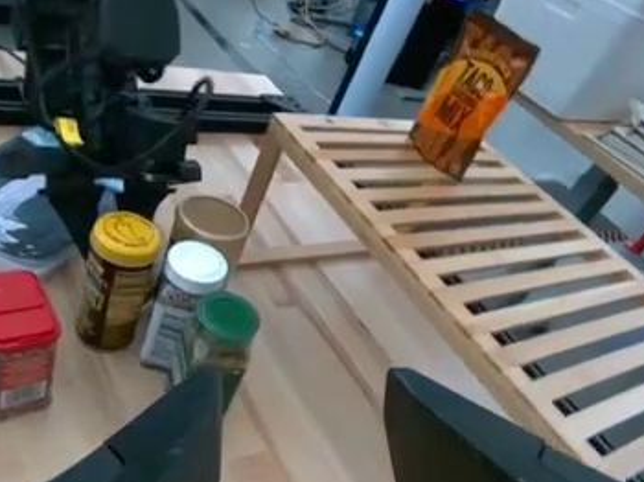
On the horizontal axis of the image, the gripper is positioned relative to the white-lidded spice jar at (194, 278) on the right.
The round green-lidded jar at (223, 330) is out of line with the gripper, and to fix that it must be moved in the image to the right.
